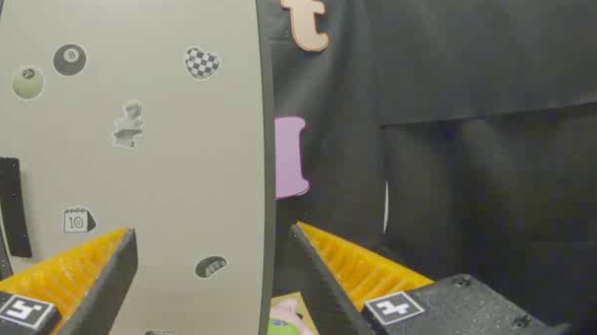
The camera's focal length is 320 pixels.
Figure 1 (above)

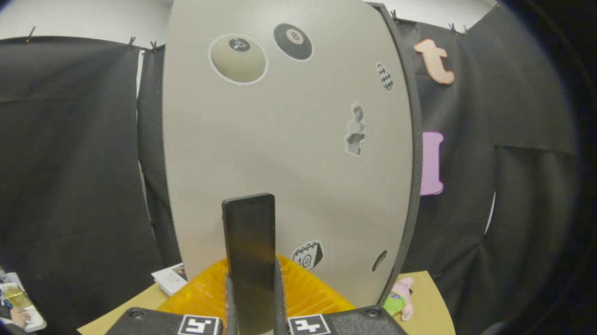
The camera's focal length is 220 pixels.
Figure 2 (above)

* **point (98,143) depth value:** 0.759 metres.
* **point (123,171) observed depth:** 0.891 metres.
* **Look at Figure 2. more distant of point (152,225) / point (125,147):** Point (152,225).
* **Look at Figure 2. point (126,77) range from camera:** 0.864 metres.
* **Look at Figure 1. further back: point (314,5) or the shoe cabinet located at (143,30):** Point (314,5).
